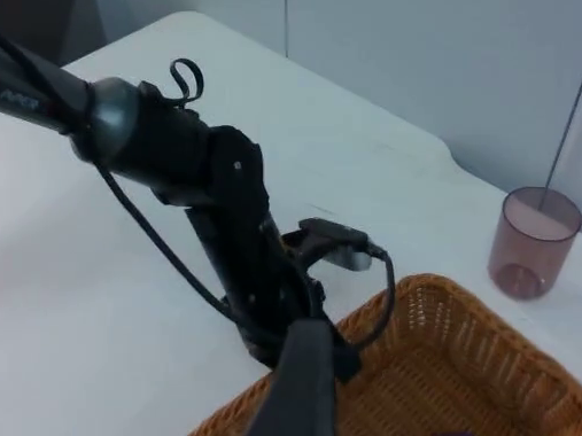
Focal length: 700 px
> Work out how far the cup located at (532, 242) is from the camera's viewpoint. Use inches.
25.0 inches.
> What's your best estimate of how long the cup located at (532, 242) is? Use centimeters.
11.0 centimeters.
